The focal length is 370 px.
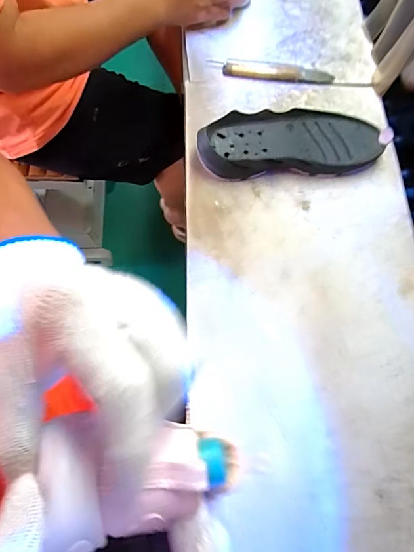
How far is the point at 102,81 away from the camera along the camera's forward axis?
71.4 centimetres

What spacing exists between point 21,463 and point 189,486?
0.09m

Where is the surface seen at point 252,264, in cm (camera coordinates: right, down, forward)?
(5.6, -1.4, 45.3)

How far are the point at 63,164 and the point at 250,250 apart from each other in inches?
19.87

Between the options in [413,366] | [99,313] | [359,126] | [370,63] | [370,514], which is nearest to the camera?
[99,313]

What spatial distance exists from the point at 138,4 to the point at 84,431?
0.56m

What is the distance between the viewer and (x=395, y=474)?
0.38 m

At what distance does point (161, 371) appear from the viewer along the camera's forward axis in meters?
0.17

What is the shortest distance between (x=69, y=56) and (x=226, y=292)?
0.37 m

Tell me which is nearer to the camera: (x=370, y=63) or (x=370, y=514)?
(x=370, y=514)

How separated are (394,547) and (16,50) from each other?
684 millimetres

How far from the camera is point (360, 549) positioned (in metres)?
0.35

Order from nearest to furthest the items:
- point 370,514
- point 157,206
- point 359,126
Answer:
point 370,514 < point 359,126 < point 157,206

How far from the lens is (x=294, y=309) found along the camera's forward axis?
0.44m

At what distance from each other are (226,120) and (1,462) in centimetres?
44.9

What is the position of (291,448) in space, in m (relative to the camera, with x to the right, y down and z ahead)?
(0.087, 0.178, 0.380)

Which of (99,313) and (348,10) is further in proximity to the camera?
(348,10)

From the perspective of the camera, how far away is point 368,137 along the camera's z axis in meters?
0.52

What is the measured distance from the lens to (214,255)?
1.504 feet

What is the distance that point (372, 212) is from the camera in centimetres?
49.0

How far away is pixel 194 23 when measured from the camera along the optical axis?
1.913 feet

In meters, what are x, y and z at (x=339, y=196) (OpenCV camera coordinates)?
(0.178, -0.107, 0.498)

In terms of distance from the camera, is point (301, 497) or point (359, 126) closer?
point (301, 497)
